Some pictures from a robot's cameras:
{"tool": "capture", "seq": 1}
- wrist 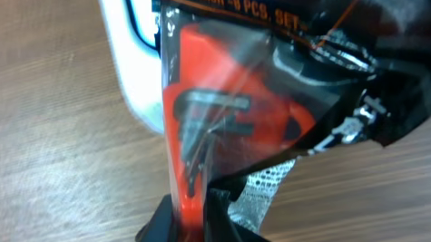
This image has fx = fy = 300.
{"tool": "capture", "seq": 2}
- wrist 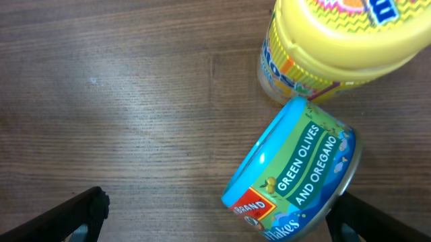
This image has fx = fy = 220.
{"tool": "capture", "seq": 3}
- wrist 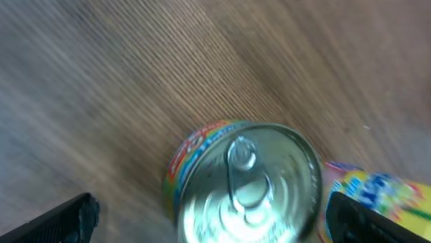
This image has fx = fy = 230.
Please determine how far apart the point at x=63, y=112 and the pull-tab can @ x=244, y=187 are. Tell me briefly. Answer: Somewhere around 3.4 in.
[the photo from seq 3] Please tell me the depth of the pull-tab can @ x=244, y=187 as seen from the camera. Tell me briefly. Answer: Around 4.0 in.
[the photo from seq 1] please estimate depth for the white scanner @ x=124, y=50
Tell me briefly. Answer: Close to 4.6 in.
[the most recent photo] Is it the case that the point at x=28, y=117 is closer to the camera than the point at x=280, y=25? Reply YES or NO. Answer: YES.
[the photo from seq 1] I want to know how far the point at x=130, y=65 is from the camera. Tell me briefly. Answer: About 4.6 in.
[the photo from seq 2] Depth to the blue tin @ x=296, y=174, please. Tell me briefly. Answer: Roughly 3.4 in from the viewpoint.
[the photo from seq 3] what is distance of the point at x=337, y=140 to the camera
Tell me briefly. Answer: Approximately 6.6 in.
